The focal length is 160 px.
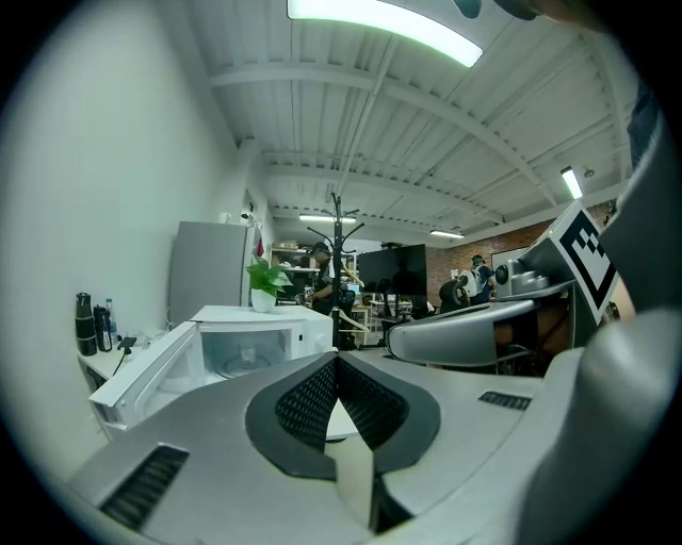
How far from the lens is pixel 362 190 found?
278.4cm

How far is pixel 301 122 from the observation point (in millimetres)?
1410

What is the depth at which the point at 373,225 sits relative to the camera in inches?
156.26

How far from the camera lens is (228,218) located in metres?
0.917

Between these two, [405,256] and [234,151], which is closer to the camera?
[234,151]

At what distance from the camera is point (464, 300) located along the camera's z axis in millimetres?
929

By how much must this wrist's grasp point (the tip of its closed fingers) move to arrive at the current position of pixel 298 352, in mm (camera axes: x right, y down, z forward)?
(-144, 223, 391)

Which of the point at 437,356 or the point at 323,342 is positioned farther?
the point at 323,342

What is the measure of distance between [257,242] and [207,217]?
0.664 metres

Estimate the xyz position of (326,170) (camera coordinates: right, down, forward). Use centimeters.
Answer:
(-19.6, -154.7, 223.8)

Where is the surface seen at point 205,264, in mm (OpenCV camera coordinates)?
(-820, -41, 818)

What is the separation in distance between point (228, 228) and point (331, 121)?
161.7 cm

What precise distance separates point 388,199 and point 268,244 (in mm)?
2740

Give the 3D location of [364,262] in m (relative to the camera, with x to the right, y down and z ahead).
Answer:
(0.482, -0.166, 2.998)

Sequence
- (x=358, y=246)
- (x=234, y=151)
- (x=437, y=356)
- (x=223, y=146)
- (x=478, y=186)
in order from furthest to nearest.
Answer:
(x=358, y=246)
(x=478, y=186)
(x=234, y=151)
(x=223, y=146)
(x=437, y=356)

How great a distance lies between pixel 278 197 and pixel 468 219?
4681mm

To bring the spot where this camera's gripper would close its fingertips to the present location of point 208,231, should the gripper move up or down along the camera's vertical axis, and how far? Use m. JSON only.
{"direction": "up", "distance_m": 0.302}

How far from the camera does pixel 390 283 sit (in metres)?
2.459

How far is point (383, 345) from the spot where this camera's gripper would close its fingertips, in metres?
2.818

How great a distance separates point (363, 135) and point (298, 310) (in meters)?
2.095

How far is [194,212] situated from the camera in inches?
38.66

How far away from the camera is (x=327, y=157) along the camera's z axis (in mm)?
1969

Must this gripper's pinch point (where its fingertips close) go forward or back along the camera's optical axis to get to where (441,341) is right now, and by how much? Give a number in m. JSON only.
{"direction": "back", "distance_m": 0.019}

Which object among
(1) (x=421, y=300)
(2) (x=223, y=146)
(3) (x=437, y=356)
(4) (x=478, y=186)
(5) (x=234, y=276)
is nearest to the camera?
(3) (x=437, y=356)

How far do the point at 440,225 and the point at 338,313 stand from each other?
446.7cm

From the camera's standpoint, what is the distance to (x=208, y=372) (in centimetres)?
39.8
